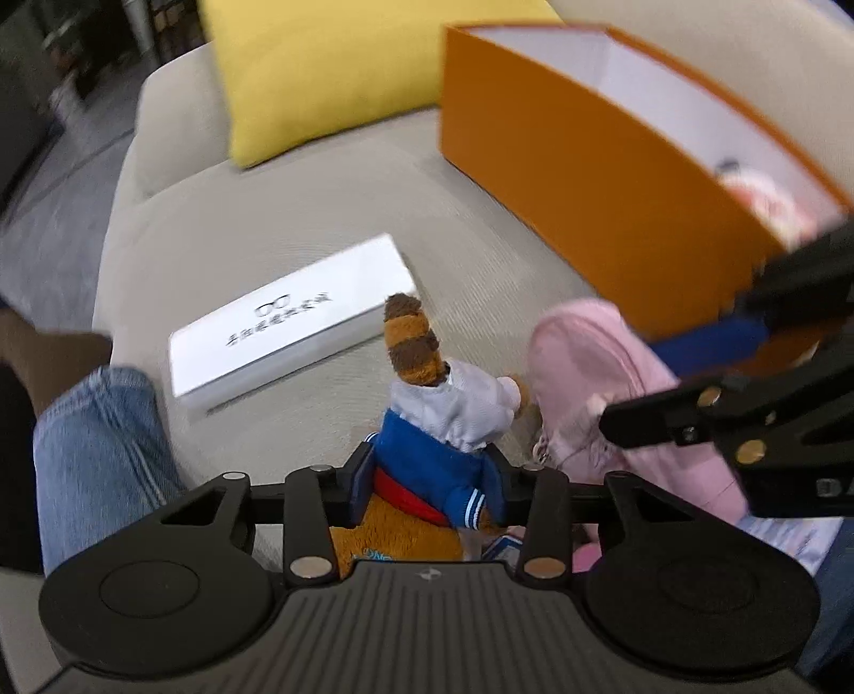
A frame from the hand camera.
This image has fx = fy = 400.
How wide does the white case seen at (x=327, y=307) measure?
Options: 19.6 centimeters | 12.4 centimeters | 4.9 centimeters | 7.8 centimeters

4.9 centimeters

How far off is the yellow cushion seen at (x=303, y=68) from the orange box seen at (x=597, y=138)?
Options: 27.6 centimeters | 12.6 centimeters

27.6 centimeters

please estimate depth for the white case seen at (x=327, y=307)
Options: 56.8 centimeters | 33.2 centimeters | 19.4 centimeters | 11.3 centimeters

19.4 centimeters

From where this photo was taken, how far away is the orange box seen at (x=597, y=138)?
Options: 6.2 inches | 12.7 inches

6.2 inches

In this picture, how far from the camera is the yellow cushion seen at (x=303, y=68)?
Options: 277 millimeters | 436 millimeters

277 millimeters

